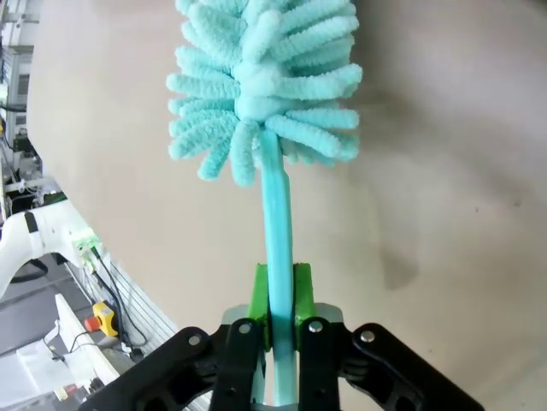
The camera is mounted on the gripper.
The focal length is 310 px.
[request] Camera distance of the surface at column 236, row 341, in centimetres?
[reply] 9.2 cm
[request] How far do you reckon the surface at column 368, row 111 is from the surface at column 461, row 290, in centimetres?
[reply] 12.6 cm
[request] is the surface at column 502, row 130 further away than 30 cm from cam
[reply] No
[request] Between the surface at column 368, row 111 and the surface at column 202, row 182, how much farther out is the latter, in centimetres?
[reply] 9.0 cm
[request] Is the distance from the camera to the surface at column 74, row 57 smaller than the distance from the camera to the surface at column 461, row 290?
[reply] No
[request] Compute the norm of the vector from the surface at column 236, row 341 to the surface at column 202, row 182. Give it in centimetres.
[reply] 19.2 cm
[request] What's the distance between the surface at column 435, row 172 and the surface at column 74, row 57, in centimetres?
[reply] 51.3 cm
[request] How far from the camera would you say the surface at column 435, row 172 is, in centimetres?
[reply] 16.1 cm
